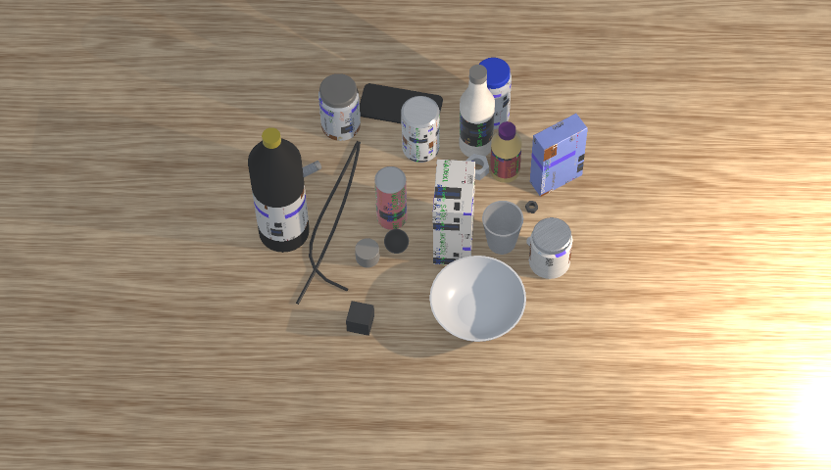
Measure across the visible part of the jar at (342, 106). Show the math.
Real span ≈ 6.8 cm
Edges: (319, 109), (358, 105)
Apparent span = √((358 - 319)² + (109 - 105)²) = 39 px
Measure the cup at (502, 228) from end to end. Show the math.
Real span ≈ 9.1 cm
Edges: (502, 201), (502, 254)
Apparent span = 254 - 201 = 53 px
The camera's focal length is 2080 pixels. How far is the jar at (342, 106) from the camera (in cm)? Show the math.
Depth = focal length · real span / apparent span = 2080 · 6.8 / 39 = 362.7 cm
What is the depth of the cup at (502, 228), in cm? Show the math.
Depth = focal length · real span / apparent span = 2080 · 9.1 / 53 = 357.1 cm
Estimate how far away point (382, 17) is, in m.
3.815
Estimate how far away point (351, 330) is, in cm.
349.6
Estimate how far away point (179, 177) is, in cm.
365.2
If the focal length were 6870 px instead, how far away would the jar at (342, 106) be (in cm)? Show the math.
Depth = focal length · real span / apparent span = 6870 · 6.8 / 39 = 1197.8 cm
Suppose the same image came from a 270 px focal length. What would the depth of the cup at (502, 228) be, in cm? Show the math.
Depth = focal length · real span / apparent span = 270 · 9.1 / 53 = 46.4 cm
